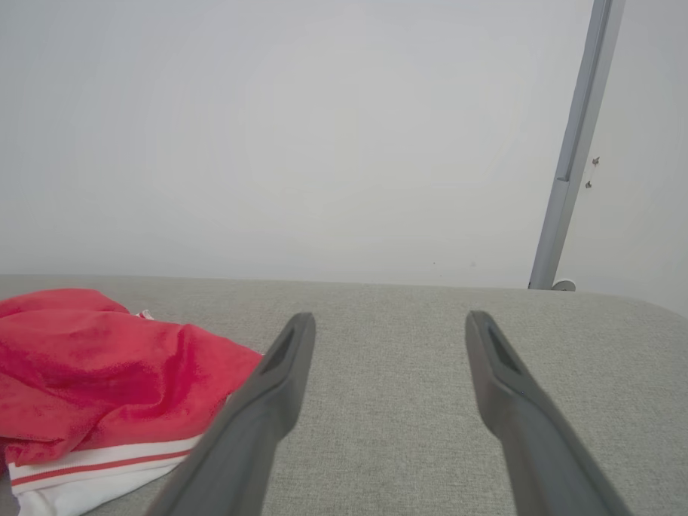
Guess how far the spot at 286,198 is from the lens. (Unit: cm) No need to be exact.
60 cm
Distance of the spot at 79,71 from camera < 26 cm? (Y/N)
N
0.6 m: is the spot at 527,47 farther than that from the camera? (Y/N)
N
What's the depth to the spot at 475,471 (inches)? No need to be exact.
9 in
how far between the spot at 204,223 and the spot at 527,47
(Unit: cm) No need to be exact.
55 cm
